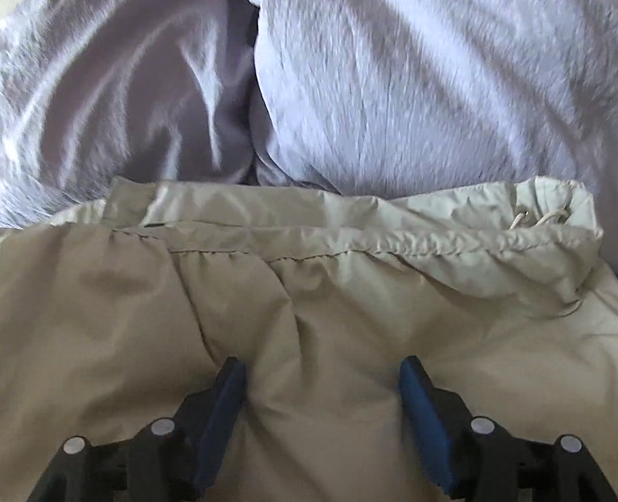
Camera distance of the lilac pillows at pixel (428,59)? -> 6 in
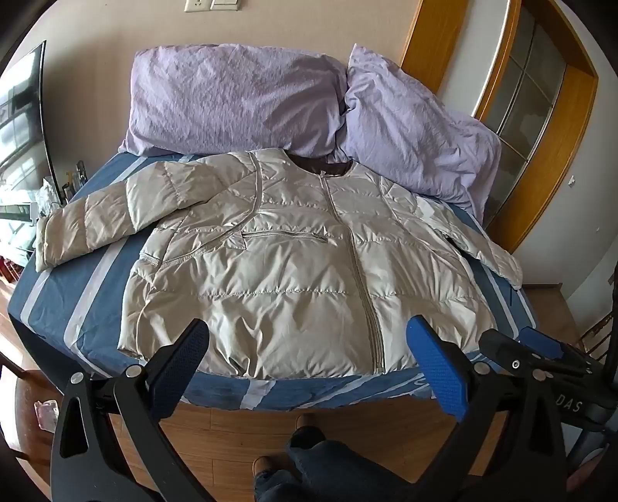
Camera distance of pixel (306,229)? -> 14 in
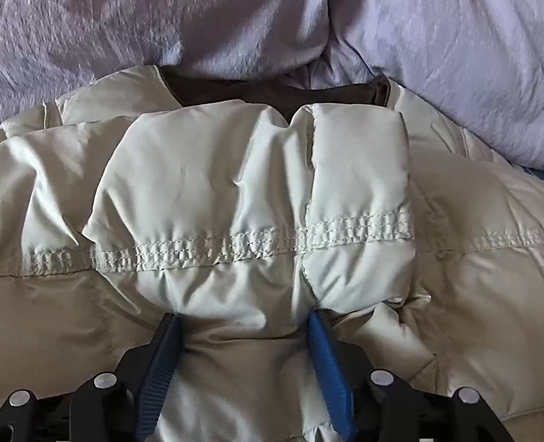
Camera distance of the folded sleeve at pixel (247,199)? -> 4 in
